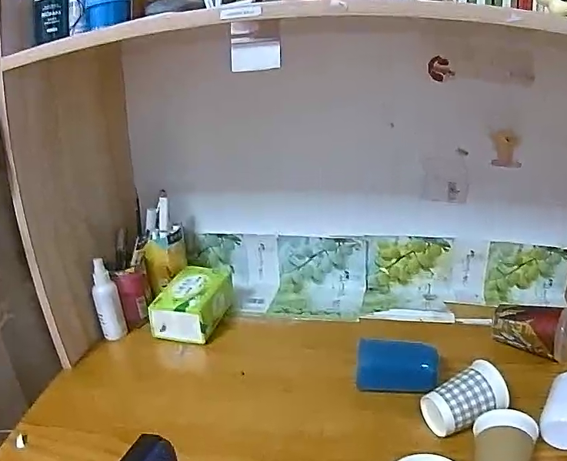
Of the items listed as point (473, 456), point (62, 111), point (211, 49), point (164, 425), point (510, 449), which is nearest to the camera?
point (510, 449)

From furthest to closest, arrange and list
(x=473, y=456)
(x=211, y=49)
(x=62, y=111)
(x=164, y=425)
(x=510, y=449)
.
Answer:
(x=211, y=49) → (x=62, y=111) → (x=164, y=425) → (x=473, y=456) → (x=510, y=449)

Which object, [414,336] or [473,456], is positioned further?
[414,336]

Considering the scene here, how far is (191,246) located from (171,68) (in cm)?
32.0

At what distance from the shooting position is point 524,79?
24.63 inches

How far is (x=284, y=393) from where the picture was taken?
1.867 ft

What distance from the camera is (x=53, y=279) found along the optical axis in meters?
0.621

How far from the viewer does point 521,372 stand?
0.557 meters

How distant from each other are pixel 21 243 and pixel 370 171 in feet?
1.803

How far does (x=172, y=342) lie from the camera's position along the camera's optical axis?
2.282ft

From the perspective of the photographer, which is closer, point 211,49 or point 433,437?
point 433,437

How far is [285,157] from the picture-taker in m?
0.762

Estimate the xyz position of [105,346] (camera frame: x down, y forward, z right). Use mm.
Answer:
(171, 696, -287)

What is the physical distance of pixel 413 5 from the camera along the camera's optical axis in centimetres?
37.5

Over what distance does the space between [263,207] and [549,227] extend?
48.0cm

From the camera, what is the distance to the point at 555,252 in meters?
0.702

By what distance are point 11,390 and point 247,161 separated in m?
0.529

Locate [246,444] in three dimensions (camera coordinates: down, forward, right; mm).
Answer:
(235, 492, -48)

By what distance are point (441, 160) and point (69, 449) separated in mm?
663

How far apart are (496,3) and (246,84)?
0.398 meters

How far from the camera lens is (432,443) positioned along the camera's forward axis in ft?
1.512

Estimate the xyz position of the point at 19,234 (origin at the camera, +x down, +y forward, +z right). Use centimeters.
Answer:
(-0.9, 63.5, -39.9)
